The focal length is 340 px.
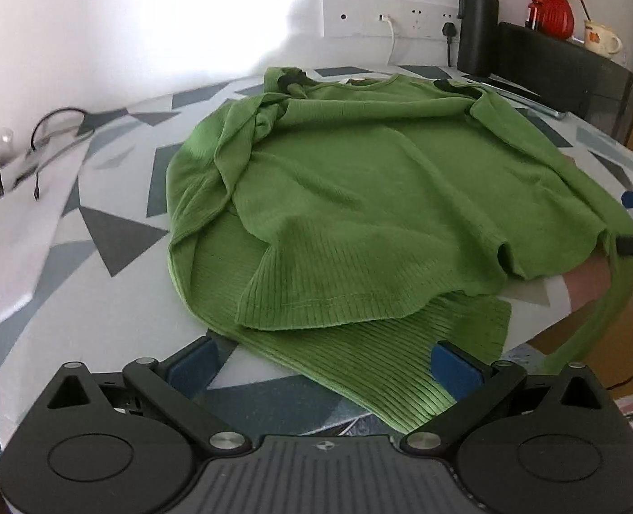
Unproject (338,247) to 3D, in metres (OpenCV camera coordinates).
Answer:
(0.011, -0.005, 0.172)

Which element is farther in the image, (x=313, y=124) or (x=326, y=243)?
(x=313, y=124)

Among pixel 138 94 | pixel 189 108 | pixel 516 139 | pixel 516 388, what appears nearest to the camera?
pixel 516 388

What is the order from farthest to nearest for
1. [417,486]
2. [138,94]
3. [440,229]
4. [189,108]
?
[138,94]
[189,108]
[440,229]
[417,486]

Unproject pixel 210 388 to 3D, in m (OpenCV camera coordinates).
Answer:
(-0.049, 0.060, 0.140)

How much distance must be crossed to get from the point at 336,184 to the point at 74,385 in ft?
0.694

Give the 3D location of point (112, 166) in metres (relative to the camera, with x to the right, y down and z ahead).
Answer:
(-0.232, -0.103, 0.321)

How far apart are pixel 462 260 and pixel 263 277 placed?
0.109 metres

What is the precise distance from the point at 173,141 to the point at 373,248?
29.6cm

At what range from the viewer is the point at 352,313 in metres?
0.150

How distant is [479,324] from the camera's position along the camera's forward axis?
0.147 m

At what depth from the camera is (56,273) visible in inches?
7.78

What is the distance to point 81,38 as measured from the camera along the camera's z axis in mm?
390

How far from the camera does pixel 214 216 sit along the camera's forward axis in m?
0.225

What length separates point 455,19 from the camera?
1.900ft

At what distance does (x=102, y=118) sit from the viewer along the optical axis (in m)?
0.478

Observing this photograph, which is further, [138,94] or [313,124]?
[138,94]

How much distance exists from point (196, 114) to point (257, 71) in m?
0.223

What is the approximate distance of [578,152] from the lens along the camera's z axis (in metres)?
0.332

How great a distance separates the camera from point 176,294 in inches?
7.19

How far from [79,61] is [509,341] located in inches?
28.41

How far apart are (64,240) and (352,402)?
259 millimetres

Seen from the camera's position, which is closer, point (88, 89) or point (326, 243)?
point (326, 243)
